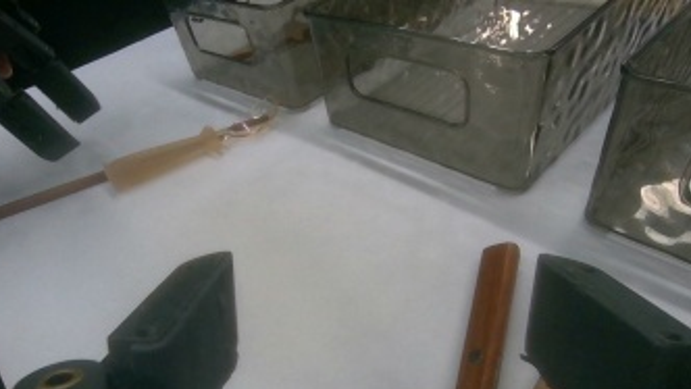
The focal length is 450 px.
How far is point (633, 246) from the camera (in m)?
0.207
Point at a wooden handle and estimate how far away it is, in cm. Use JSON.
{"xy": [496, 281], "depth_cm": 18.9}
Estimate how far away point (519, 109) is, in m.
0.208
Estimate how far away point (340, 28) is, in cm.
25.5
